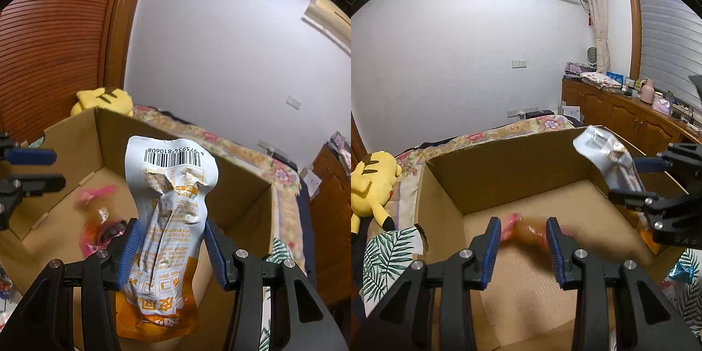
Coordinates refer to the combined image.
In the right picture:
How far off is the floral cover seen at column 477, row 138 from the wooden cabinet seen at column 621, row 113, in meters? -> Between the wooden cabinet seen at column 621, row 113 and the floral cover seen at column 477, row 138, the distance is 1.260 m.
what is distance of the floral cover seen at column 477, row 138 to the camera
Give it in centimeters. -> The distance between the lens and the floral cover seen at column 477, row 138 is 105.2 cm.
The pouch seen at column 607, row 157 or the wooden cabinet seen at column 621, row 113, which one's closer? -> In this photo, of the wooden cabinet seen at column 621, row 113 and the pouch seen at column 607, row 157, the one closer to the camera is the pouch.
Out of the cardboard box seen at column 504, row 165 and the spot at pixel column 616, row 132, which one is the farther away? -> Of the cardboard box seen at column 504, row 165 and the spot at pixel column 616, row 132, the more distant from the viewpoint is the spot at pixel column 616, row 132.
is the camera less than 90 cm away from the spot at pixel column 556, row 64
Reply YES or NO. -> NO
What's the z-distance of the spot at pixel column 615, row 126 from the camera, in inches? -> The spot at pixel column 615, row 126 has a depth from the camera of 54.6 in.
